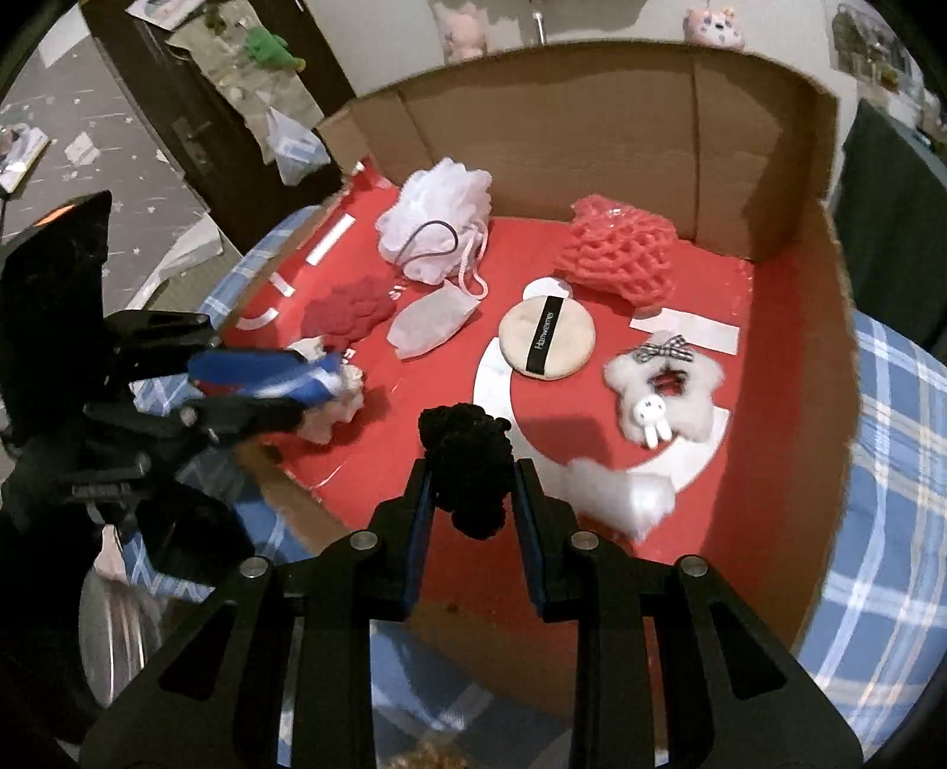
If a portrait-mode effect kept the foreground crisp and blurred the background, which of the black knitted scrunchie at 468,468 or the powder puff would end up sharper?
the black knitted scrunchie

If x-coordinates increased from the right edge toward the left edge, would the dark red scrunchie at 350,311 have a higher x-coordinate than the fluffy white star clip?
yes

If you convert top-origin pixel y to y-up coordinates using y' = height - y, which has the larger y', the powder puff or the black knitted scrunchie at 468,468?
the powder puff

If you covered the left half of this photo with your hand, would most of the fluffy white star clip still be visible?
yes

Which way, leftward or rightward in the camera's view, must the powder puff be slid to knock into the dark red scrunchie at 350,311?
leftward

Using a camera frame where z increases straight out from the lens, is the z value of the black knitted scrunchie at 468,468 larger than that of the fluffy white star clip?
no

